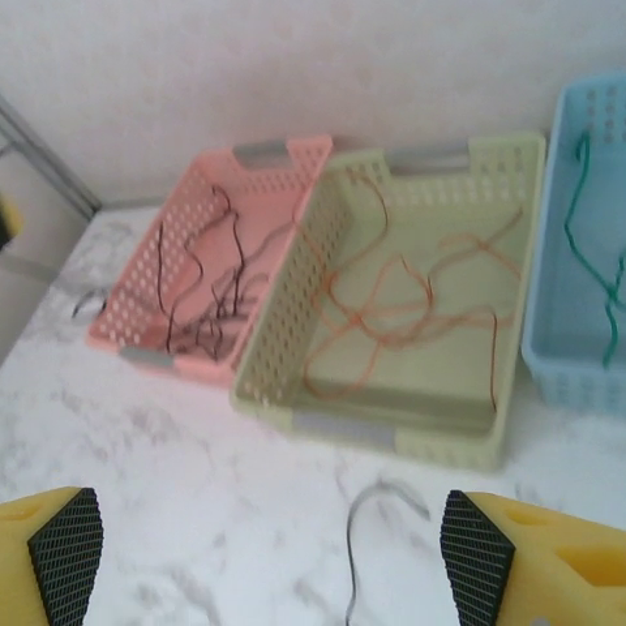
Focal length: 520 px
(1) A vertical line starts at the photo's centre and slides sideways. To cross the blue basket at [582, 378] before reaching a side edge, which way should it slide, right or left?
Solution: right
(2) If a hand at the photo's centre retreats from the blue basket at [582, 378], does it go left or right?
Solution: left
